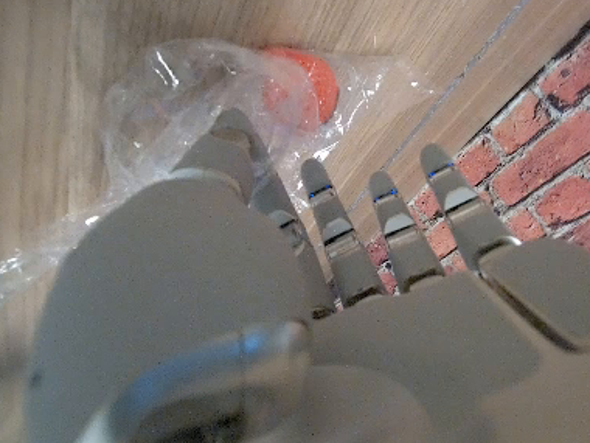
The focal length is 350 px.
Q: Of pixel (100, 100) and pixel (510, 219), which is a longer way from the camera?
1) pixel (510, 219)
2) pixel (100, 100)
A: 1
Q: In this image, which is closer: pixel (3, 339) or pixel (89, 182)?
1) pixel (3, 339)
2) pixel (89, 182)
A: 2
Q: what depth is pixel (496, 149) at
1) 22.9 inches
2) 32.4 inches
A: 1
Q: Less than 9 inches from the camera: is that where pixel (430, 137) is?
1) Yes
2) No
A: 2
